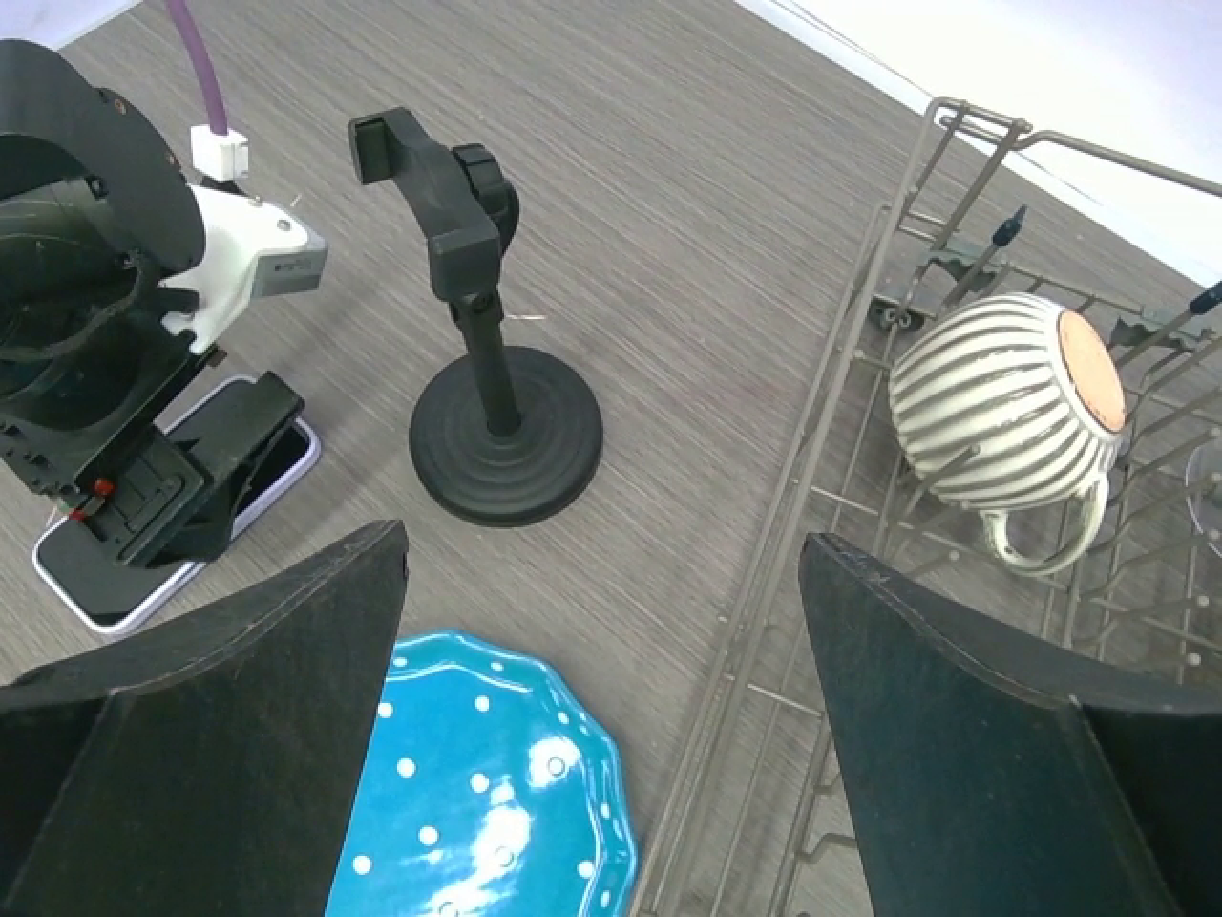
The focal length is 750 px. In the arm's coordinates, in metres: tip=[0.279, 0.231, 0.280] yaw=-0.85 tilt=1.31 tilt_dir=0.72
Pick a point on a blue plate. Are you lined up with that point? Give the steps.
Blue plate: pixel (489, 812)
Spot straight below the gripper: (597, 708)
Error right in the picture ≈ -0.051 m
Error up in the picture ≈ -0.049 m
Picture right, in the arm's axes = (cos(yaw), sin(yaw)) = (cos(-0.85), sin(-0.85)) = (0.660, -0.751)
Picture up, in the arm's axes = (-sin(yaw), cos(yaw)) = (0.751, 0.660)
Move = error right * picture right + error up * picture up = -0.051 * (0.660, -0.751) + (-0.049) * (0.751, 0.660) = (-0.070, 0.006) m
Goal = tip + move = (0.279, 0.231) + (-0.070, 0.006) = (0.209, 0.237) m
Length of the move = sqrt((-0.070)^2 + 0.006^2) = 0.070 m
Lined up (within 0.02 m)? 0.070 >= 0.02, so no
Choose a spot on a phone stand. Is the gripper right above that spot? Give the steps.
Phone stand: pixel (506, 425)
Spot straight below the gripper: (597, 708)
Error right in the picture ≈ -0.053 m
Error up in the picture ≈ 0.145 m
Picture right, in the arm's axes = (cos(yaw), sin(yaw)) = (cos(-0.85), sin(-0.85)) = (0.660, -0.751)
Picture up, in the arm's axes = (-sin(yaw), cos(yaw)) = (0.751, 0.660)
Move = error right * picture right + error up * picture up = -0.053 * (0.660, -0.751) + 0.145 * (0.751, 0.660) = (0.074, 0.136) m
Goal = tip + move = (0.279, 0.231) + (0.074, 0.136) = (0.353, 0.367) m
Length of the move = sqrt(0.074^2 + 0.136^2) = 0.155 m
Lined up (within 0.02 m)? 0.155 >= 0.02, so no
